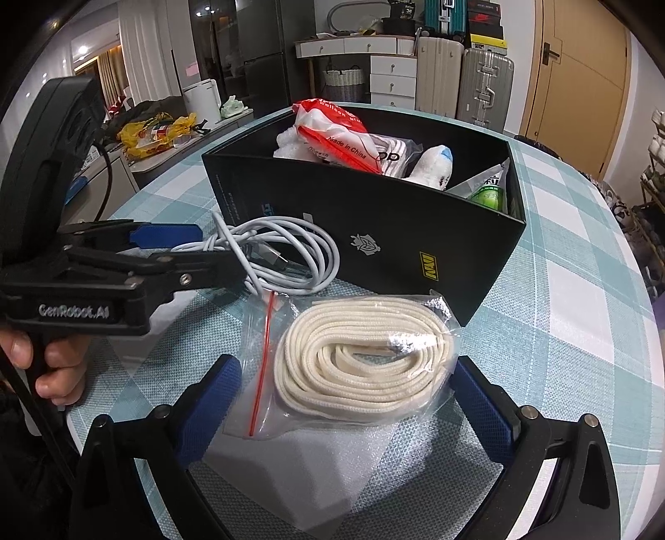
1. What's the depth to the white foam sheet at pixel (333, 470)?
The white foam sheet at pixel (333, 470) lies at roughly 9.1 cm from the camera.
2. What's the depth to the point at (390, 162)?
The point at (390, 162) lies at roughly 15.8 cm from the camera.
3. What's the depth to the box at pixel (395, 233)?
The box at pixel (395, 233) lies at roughly 10.8 cm from the camera.
